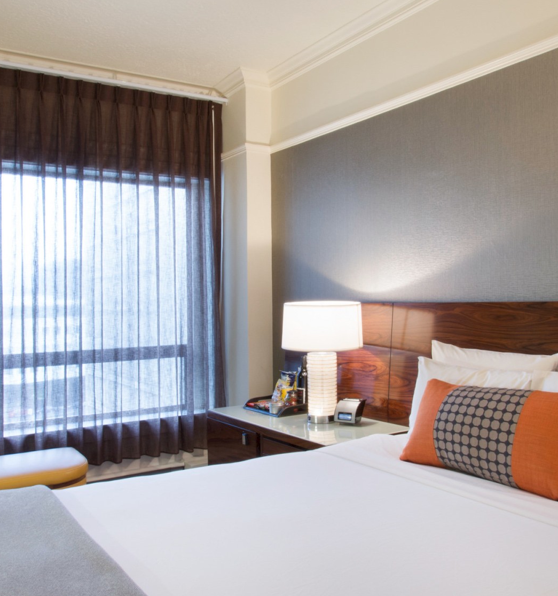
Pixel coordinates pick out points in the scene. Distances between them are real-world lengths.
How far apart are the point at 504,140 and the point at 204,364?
2.24 metres

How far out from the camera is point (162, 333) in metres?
3.85

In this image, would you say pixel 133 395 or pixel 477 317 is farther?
pixel 133 395

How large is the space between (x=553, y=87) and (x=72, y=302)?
8.65 ft

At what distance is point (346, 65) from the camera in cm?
335

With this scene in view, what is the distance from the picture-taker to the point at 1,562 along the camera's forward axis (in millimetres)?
1397

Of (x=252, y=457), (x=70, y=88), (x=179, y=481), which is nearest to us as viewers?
(x=179, y=481)

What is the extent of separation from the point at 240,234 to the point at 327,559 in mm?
2767

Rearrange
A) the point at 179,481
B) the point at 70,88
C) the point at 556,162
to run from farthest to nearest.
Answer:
the point at 70,88
the point at 556,162
the point at 179,481

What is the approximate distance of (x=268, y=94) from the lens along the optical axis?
13.0ft

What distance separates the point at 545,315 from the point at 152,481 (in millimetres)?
1542

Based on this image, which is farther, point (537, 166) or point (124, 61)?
point (124, 61)

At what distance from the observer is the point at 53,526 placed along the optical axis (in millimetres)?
1593

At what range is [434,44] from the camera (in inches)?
112

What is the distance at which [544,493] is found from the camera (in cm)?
177

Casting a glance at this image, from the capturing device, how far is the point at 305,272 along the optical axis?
3700mm

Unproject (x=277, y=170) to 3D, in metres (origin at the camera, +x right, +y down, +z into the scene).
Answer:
(-0.01, -0.79, 3.90)

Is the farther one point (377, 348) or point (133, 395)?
point (133, 395)

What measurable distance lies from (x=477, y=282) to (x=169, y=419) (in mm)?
2110

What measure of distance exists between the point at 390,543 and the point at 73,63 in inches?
127

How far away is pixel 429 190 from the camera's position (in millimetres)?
2891

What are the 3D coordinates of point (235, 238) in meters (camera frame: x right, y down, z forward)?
(-0.28, -0.38, 4.01)

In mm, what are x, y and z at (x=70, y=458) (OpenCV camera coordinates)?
(-1054, 813, 3109)
